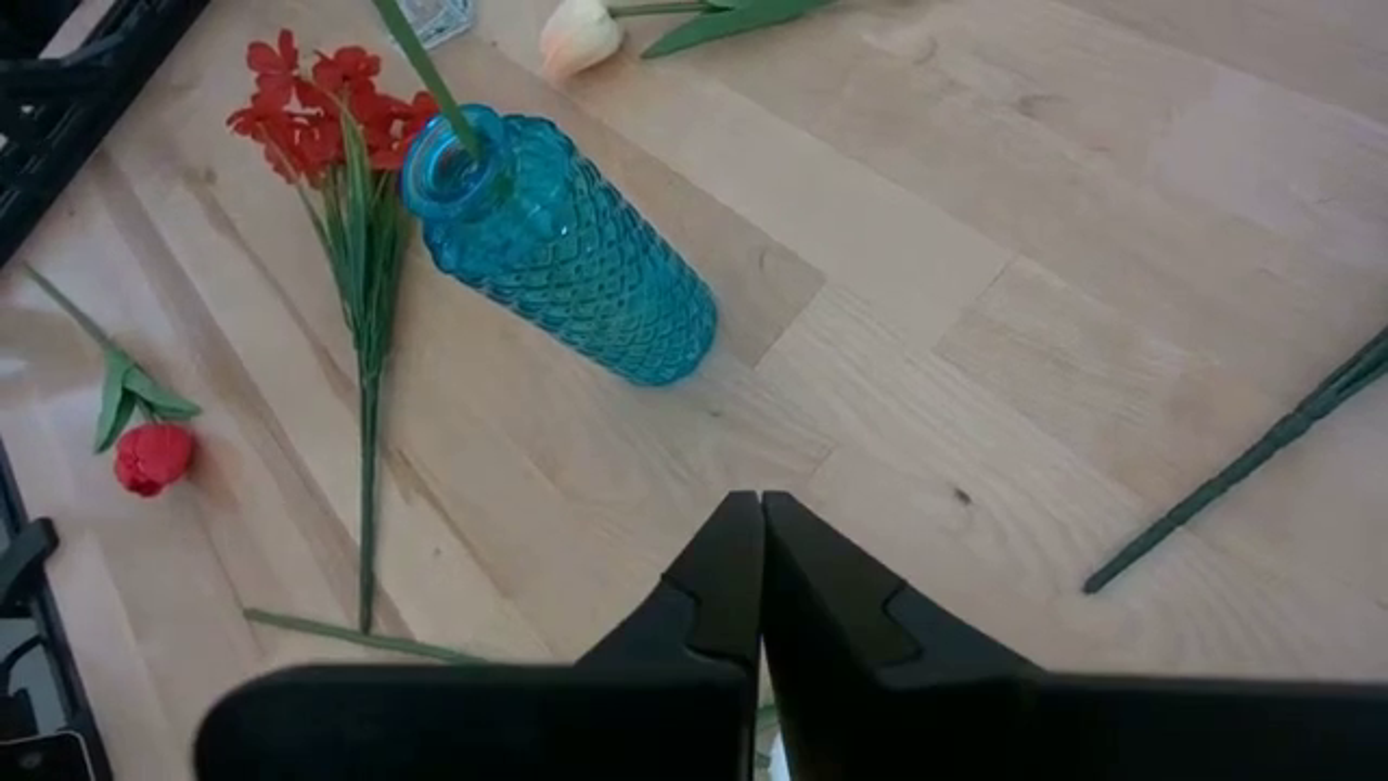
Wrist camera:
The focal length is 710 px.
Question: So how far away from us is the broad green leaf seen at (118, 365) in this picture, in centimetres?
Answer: approximately 44.2 centimetres

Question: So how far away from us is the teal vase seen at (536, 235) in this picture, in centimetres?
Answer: approximately 19.4 centimetres

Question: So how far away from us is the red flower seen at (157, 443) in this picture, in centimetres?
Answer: approximately 38.6 centimetres

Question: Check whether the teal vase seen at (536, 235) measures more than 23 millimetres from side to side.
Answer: yes

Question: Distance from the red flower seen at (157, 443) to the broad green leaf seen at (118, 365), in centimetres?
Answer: approximately 10.0 centimetres

